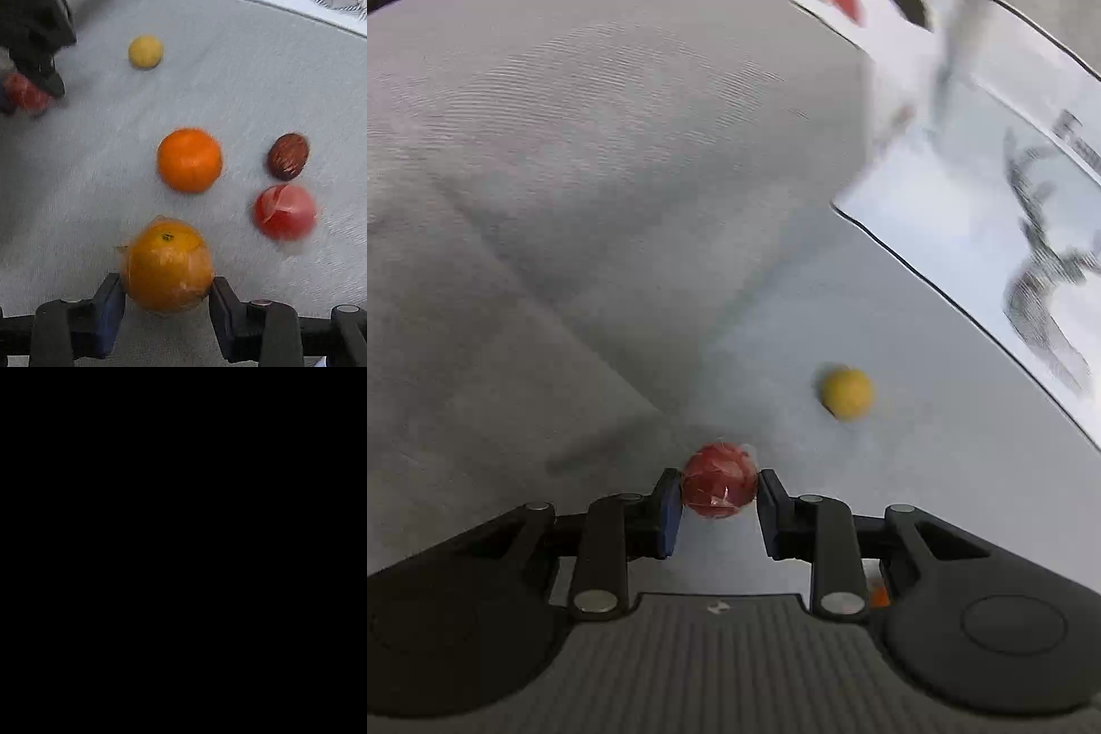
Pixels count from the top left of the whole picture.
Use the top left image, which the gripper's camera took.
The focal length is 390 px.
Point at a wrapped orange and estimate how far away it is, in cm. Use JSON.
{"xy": [167, 265], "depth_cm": 13.0}
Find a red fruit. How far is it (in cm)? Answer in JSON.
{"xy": [284, 212], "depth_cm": 18.8}
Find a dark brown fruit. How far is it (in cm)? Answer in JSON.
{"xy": [288, 155], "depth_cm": 21.8}
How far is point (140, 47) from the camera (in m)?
0.283
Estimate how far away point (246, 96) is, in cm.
26.6
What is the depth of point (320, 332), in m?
0.087
